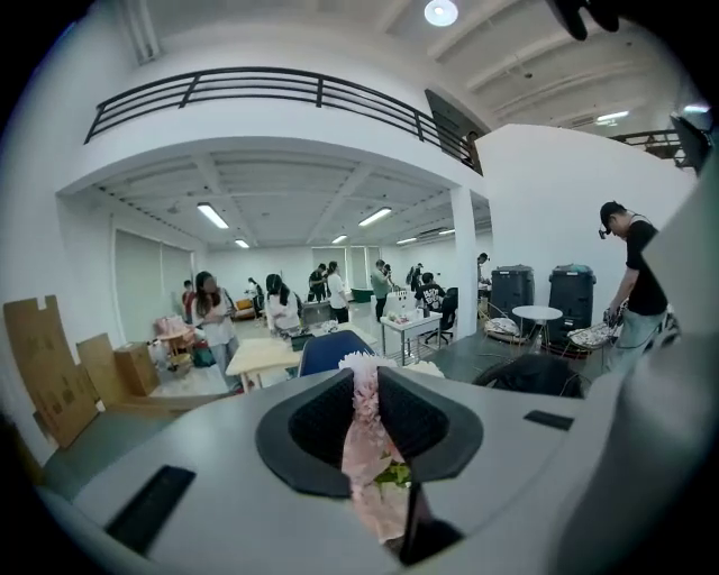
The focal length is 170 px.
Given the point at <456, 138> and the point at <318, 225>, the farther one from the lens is the point at <318, 225>.
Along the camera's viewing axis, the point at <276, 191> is 2.4 meters out.
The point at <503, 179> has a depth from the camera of 2.2 meters.
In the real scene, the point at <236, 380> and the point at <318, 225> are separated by 3.9 meters, point to point.
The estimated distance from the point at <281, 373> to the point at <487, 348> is 3.0 meters.
